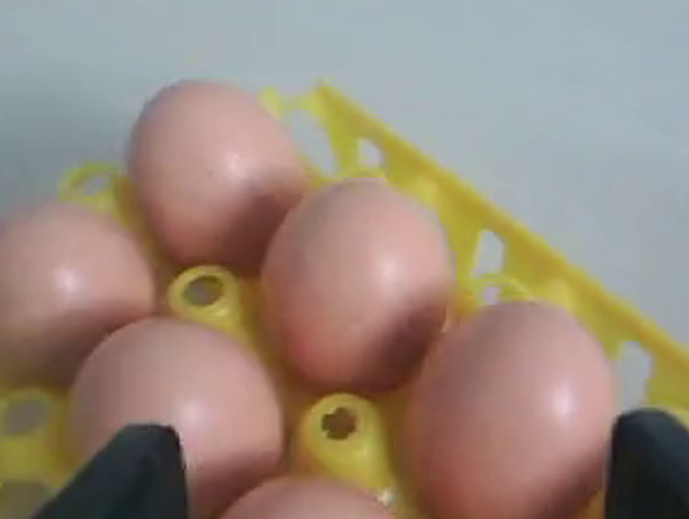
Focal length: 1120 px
Please report the distance between the lens and the seated brown eggs at (508, 413). (in cm) Leave out the unit.
21.0
Distance from the point at (53, 258) to the point at (264, 137)? (in cm) Leave out the unit.
5.6
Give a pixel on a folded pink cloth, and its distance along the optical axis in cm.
no folded pink cloth visible
